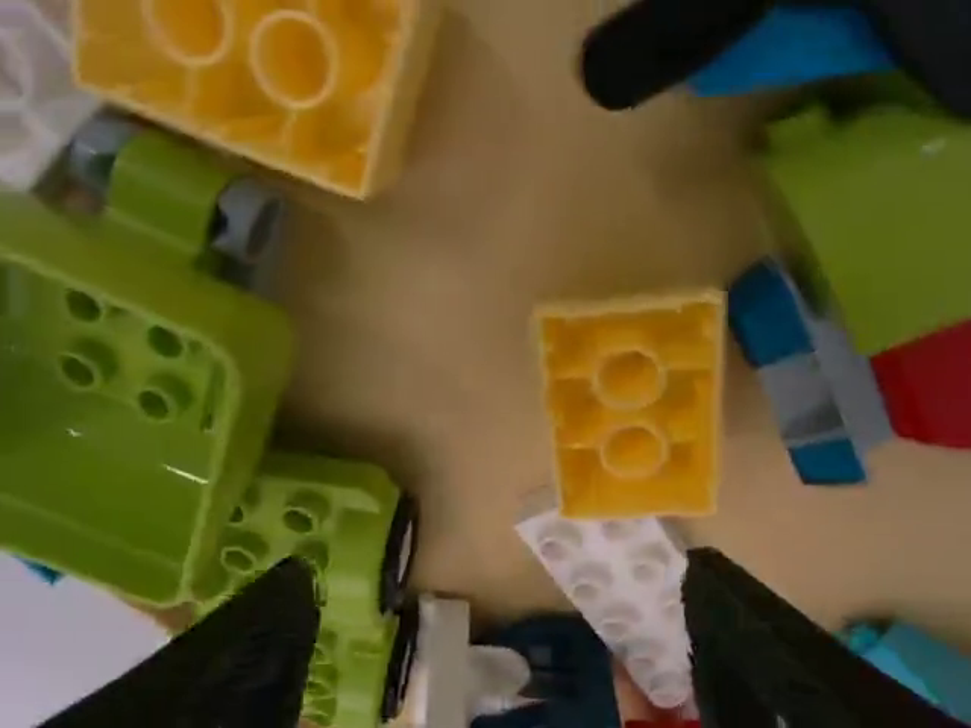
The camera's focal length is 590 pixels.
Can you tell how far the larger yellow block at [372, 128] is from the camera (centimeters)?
9.8 cm.

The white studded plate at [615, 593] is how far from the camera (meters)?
0.157 m.

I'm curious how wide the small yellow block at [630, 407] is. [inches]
1.3 in.

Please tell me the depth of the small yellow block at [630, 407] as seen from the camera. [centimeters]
11.7 cm.

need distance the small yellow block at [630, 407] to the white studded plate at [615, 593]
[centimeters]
6.6 cm.

